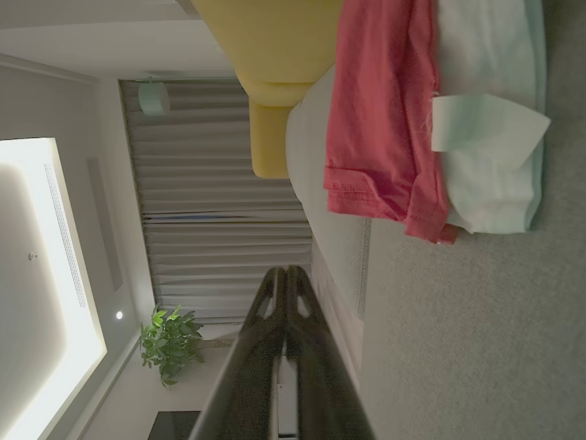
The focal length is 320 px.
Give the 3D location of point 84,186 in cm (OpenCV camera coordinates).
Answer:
(-207.5, -33.9, 318.2)

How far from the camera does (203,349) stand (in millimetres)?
3557

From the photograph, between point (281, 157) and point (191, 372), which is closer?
point (281, 157)

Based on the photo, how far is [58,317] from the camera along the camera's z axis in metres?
2.83

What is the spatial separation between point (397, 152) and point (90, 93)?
4.00 m

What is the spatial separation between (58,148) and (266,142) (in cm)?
184.6

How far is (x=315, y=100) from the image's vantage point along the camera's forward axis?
101.6cm

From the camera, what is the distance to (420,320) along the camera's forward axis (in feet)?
0.81

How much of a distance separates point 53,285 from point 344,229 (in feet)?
10.53

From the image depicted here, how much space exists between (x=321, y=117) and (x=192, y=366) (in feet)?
11.15

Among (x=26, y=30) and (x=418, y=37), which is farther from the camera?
(x=26, y=30)

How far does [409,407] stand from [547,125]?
233 mm

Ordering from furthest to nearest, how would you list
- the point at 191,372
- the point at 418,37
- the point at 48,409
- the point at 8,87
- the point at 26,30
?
the point at 191,372 > the point at 48,409 > the point at 8,87 > the point at 26,30 > the point at 418,37

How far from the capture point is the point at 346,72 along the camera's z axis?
23.6 centimetres

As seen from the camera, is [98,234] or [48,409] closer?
[48,409]

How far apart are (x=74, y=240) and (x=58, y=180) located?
569mm

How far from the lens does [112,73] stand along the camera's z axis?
10.116 feet

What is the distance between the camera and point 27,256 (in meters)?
2.53

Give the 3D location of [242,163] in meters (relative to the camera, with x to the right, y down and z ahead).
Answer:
(-0.571, -0.627, 3.702)

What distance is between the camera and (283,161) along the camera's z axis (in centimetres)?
288.4

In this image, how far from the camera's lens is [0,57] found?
2070 mm

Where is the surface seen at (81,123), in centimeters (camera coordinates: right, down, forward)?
(-207.4, -94.9, 316.2)

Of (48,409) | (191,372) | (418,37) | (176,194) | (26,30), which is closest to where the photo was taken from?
(418,37)
